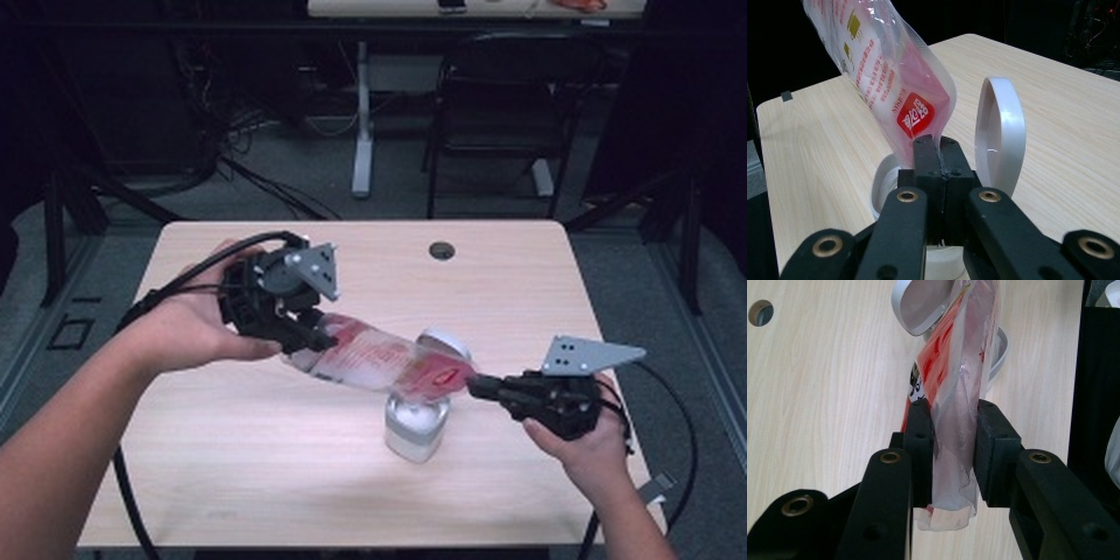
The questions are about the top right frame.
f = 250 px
[request] Work out how far the spot at pixel (1049, 252) is from the camera's viewpoint.
1) 20 cm 2) 5 cm 3) 10 cm
[reply] 2) 5 cm
[request] Does the spot at pixel (933, 165) or the spot at pixel (1075, 174) sit farther from the camera?
1) the spot at pixel (933, 165) 2) the spot at pixel (1075, 174)
[reply] 2) the spot at pixel (1075, 174)
[request] From where the camera is, is the spot at pixel (967, 244) the more distant one compared to the spot at pixel (817, 158)?
1) No 2) Yes
[reply] 1) No
[request] Is the spot at pixel (1110, 174) located more distant from the camera compared to the spot at pixel (849, 148)?
1) Yes 2) No
[reply] 2) No
